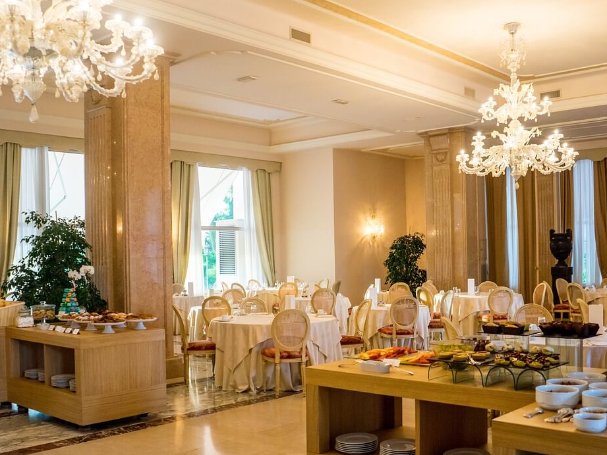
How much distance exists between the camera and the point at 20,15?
449cm

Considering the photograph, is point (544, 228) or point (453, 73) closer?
point (453, 73)

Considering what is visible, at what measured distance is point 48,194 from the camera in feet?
39.3

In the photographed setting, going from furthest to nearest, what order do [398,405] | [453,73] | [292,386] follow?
[453,73] → [292,386] → [398,405]

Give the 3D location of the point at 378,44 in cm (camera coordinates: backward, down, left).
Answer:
(-958, -260, -106)

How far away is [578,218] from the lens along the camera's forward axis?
50.5 ft

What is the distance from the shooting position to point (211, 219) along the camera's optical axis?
49.6 ft

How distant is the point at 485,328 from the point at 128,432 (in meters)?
3.55

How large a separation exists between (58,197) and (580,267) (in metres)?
11.4

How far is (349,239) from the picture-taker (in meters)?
15.7

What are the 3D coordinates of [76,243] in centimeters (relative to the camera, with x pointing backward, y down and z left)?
(-732, 18, 250)

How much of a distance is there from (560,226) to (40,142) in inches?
447

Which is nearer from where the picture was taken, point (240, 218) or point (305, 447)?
point (305, 447)

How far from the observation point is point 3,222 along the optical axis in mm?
11214

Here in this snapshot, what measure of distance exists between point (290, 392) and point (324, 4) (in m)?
4.55

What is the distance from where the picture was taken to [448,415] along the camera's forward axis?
4.02m

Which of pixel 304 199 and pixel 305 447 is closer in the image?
pixel 305 447

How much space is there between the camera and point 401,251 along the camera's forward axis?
49.6 feet

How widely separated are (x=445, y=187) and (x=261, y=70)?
558 centimetres

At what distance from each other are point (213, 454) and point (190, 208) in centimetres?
937

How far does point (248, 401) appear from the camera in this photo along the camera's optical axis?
283 inches

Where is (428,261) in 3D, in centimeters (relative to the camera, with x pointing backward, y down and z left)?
(-1336, 68, -248)

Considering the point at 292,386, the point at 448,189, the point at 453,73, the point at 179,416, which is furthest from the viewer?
the point at 448,189
